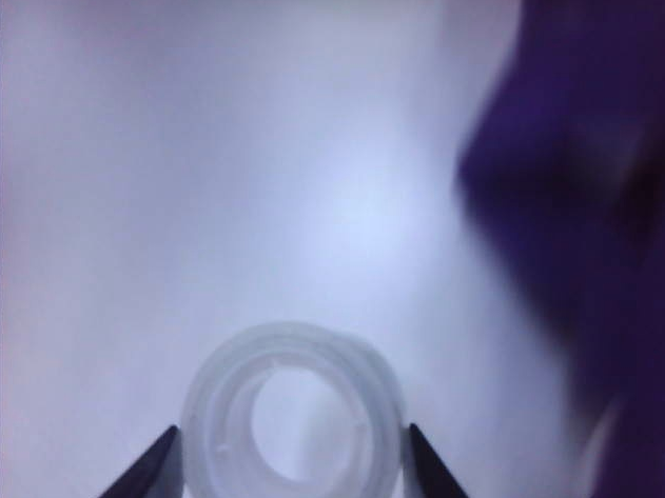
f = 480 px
Q1. Identify whichever of the point at (270, 56) and the point at (425, 267) lies farther from the camera.
A1. point at (270, 56)

Q2. 10cm: is the point at (214, 79) farther than that from the camera? Write 1 for yes and 0 for no.
A2. 1

Q3. The point at (290, 61) is how far from the camera in centimeters? Digits only.
A3. 19.2

Q4. Give me the range from the camera to the point at (474, 435). Report lengths in centimeters. Digits only.
A4. 15.6

Q5. Identify the one closer to the camera: the point at (533, 242) or the point at (159, 359).
A5. point at (533, 242)

